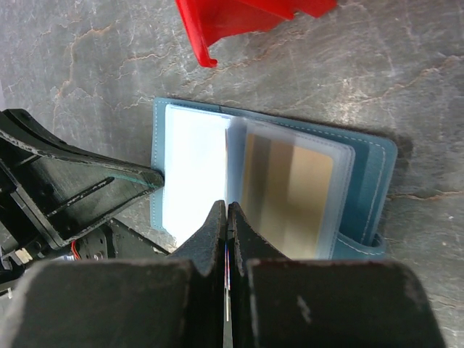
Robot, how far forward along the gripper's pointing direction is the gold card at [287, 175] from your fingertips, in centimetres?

1.3

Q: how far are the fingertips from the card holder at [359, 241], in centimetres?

6.7

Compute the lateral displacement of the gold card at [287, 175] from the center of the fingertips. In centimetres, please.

right: 3.2

